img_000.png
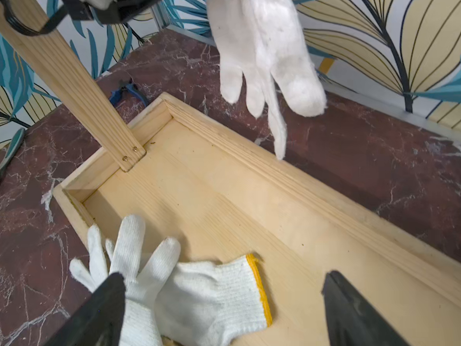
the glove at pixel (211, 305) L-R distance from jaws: Left: 1.4 cm.
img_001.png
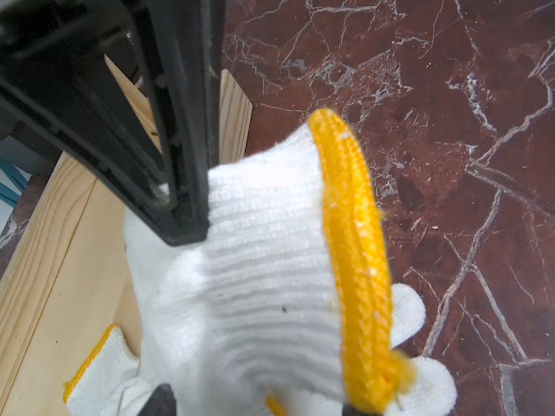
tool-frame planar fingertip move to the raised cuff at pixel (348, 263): Right: 1.9 cm, up: 4.3 cm.
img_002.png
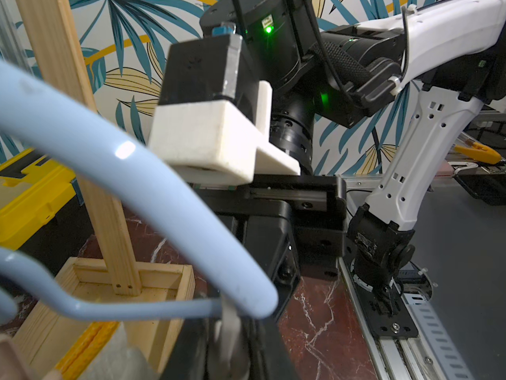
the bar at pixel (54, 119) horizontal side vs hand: Left.
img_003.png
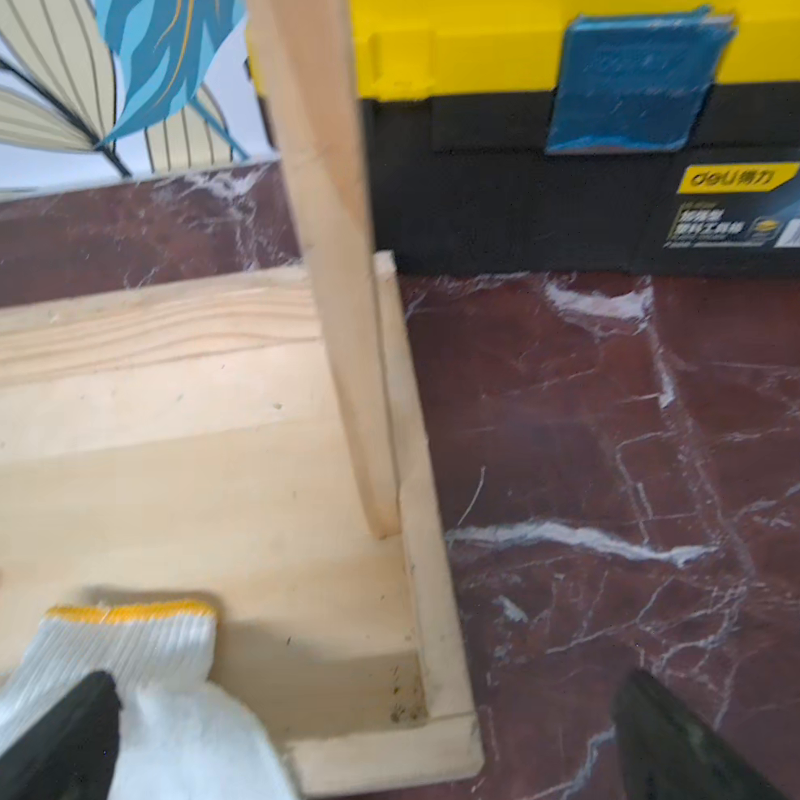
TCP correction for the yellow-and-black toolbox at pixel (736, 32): Right: 15.3 cm, up: 10.9 cm.
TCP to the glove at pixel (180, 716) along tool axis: 6.6 cm.
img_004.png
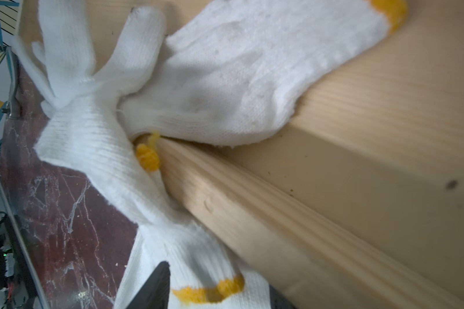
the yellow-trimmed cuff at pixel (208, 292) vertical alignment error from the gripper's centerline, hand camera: Down: 0.8 cm.
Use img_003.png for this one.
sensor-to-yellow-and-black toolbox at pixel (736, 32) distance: 22.7 cm.
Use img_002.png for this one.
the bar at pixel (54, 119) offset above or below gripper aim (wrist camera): Up: 7.4 cm.
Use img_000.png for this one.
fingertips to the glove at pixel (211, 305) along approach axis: 11.9 cm.
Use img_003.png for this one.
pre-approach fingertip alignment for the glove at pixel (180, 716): Left: 6.8 cm, down: 10.3 cm.
